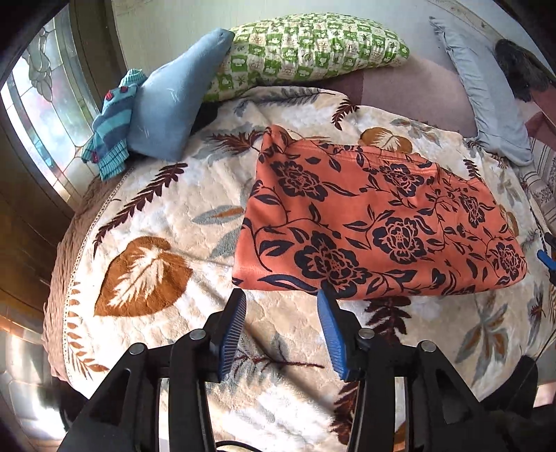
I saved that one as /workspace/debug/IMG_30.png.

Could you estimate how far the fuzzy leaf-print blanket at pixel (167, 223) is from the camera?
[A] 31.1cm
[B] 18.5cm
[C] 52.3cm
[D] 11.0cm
[A]
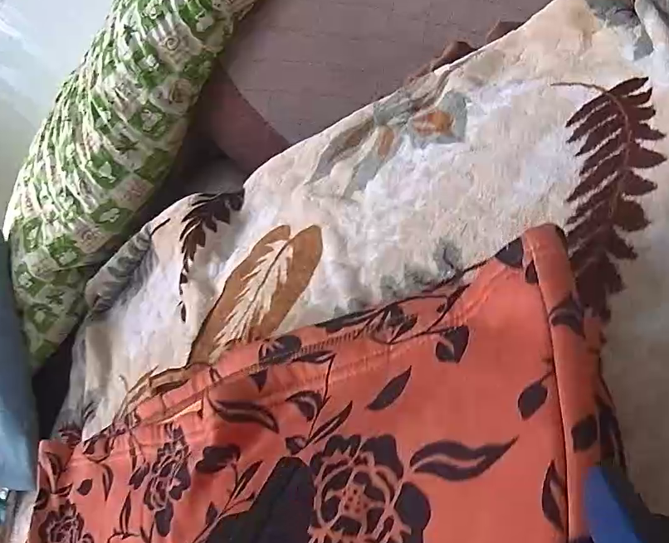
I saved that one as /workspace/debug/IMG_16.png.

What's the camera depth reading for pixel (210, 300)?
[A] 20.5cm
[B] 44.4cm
[B]
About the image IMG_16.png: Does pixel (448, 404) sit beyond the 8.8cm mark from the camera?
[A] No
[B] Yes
[B]
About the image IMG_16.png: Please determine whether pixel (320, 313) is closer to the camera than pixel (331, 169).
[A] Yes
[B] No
[A]
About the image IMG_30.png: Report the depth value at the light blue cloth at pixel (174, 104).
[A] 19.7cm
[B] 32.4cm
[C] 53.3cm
[B]
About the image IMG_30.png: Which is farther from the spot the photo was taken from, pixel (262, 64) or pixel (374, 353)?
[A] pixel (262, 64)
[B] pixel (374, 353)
[A]
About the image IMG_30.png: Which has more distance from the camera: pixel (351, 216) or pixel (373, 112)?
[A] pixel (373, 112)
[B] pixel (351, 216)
[A]
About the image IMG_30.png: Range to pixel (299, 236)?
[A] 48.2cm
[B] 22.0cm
[B]
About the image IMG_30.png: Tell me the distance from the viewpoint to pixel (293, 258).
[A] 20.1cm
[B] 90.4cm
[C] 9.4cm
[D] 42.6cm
[A]
